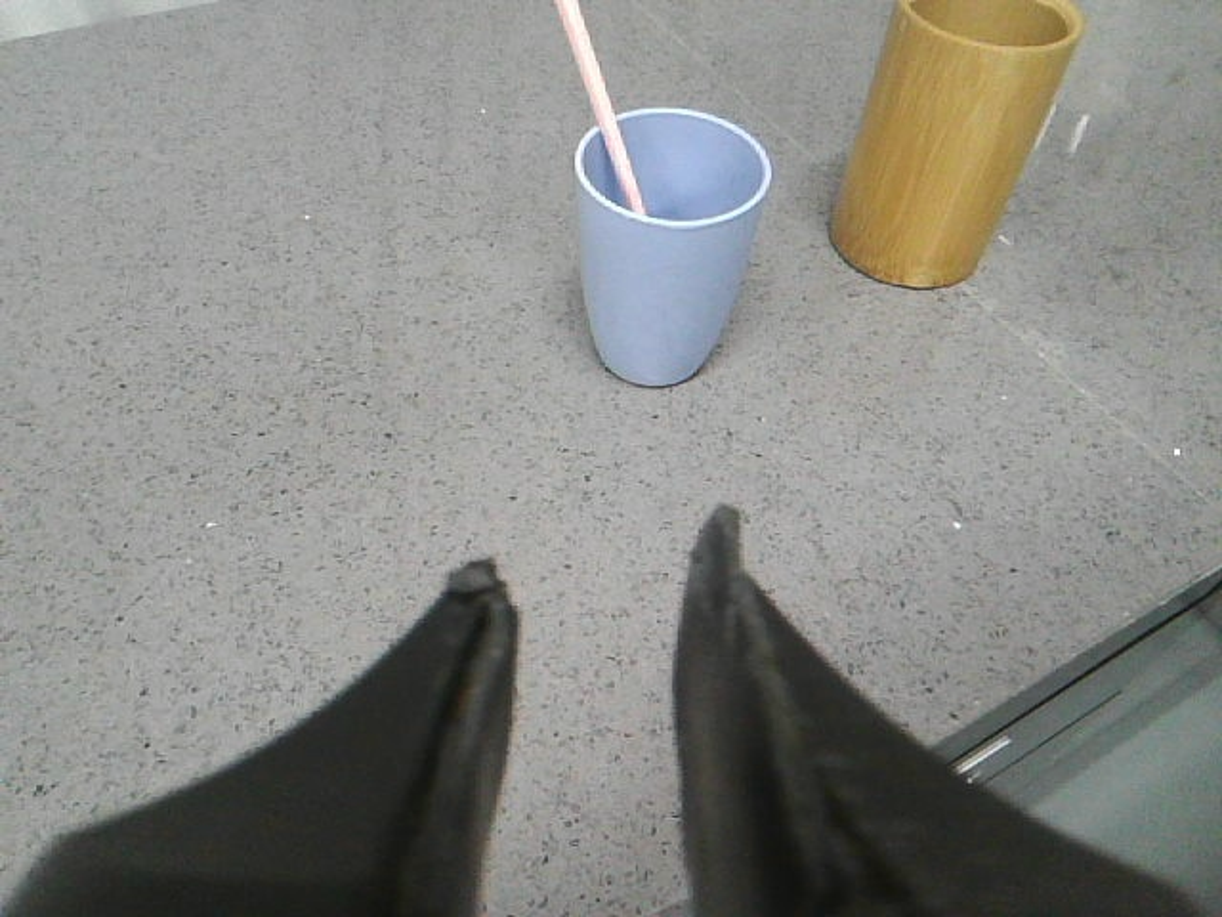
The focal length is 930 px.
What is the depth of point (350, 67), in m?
0.609
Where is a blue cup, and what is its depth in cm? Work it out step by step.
Pixel: (663, 272)
Edge pixels: (673, 109), (673, 383)
Span in pixels = 383 - 109 = 274 px
True span ≈ 11.8 cm
Depth = focal length * true span / span in pixels = 930 * 11.8 / 274 = 40.1 cm
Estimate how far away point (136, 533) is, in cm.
37.3
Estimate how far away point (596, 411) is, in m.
0.427
